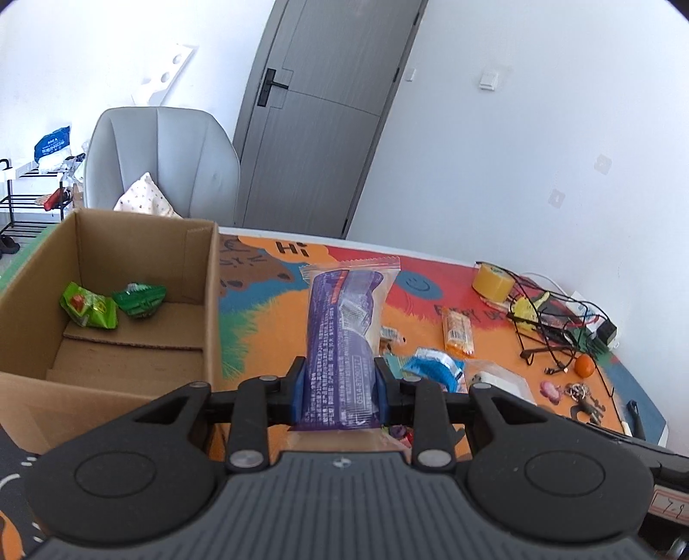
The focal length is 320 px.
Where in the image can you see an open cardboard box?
(207, 302)

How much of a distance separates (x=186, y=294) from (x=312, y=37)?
1.81 m

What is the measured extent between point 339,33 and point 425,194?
1.11m

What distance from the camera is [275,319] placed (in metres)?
0.36

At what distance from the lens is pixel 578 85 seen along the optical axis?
66.4 cm

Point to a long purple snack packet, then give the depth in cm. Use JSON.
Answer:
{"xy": [342, 336], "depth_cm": 14.3}

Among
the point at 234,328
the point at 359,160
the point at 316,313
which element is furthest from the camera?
the point at 359,160

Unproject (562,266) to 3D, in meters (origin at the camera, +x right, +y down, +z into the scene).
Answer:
(0.667, -0.067, 0.798)

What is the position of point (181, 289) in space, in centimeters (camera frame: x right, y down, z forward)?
(-16.3, 0.0, 30.3)

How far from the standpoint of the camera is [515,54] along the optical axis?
0.88 metres

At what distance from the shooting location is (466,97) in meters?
1.17

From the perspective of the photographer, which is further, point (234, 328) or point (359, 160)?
point (359, 160)

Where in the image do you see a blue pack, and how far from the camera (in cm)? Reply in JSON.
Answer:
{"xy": [433, 366], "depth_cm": 29.8}

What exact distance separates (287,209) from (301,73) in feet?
2.86

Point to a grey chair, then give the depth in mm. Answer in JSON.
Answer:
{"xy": [164, 160], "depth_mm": 749}

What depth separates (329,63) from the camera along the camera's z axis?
1535 millimetres

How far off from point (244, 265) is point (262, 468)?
400mm

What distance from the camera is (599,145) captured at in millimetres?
644

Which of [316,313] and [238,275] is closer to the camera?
[316,313]

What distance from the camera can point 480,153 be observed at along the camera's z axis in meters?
1.12

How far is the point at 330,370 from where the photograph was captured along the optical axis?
13.1cm
